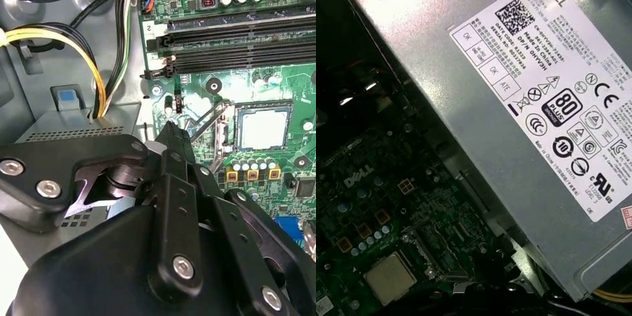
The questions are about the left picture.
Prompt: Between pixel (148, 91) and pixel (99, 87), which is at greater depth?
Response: Pixel (148, 91).

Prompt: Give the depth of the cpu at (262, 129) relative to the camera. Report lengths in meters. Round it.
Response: Approx. 0.21 m.

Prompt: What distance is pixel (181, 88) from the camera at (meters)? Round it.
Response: Approx. 0.20 m.

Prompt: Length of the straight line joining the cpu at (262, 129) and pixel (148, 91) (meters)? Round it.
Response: Approx. 0.10 m.

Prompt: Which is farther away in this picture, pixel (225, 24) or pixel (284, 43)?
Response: Pixel (284, 43).

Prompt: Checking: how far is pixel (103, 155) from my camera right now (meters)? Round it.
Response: Approx. 0.10 m.

